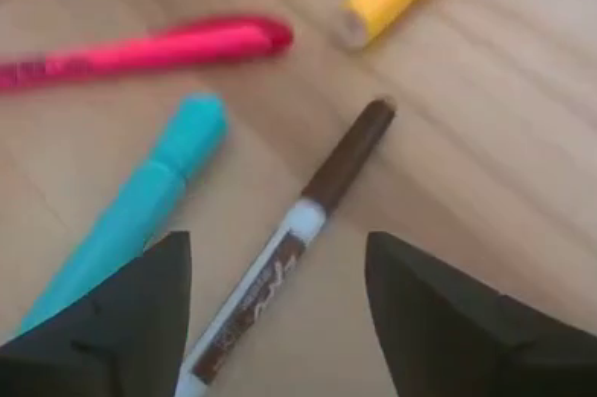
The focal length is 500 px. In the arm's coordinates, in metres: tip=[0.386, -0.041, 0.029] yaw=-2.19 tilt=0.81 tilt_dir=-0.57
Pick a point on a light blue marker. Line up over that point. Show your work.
Light blue marker: pixel (137, 212)
Where the gripper would land: (280, 288)
Offset right in the image ≈ -0.041 m
Offset up in the image ≈ 0.022 m
Image right, in the arm's axes = (cos(yaw), sin(yaw)) = (cos(-2.19), sin(-2.19)) = (-0.580, -0.814)
Image up, in the arm's axes = (-sin(yaw), cos(yaw)) = (0.814, -0.580)
Move = offset right × image right + offset up × image up = -0.041 × (-0.580, -0.814) + 0.022 × (0.814, -0.580) = (0.042, 0.021) m
Target = tip + move = (0.386, -0.041) + (0.042, 0.021) = (0.428, -0.020) m
Distance to move = √(0.042² + 0.021²) = 0.047 m
Lined up to begin with (within 0.02 m)? 0.047 ≥ 0.02, so no
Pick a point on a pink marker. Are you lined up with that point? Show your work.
Pink marker: pixel (245, 37)
Where the gripper would land: (280, 288)
Offset right in the image ≈ -0.009 m
Offset up in the image ≈ 0.090 m
Image right, in the arm's axes = (cos(yaw), sin(yaw)) = (cos(-2.19), sin(-2.19)) = (-0.580, -0.814)
Image up, in the arm's axes = (-sin(yaw), cos(yaw)) = (0.814, -0.580)
Move = offset right × image right + offset up × image up = -0.009 × (-0.580, -0.814) + 0.090 × (0.814, -0.580) = (0.078, -0.045) m
Target = tip + move = (0.386, -0.041) + (0.078, -0.045) = (0.464, -0.086) m
Distance to move = √(0.078² + (-0.045)²) = 0.090 m
Lined up (within 0.02 m)? 0.090 ≥ 0.02, so no
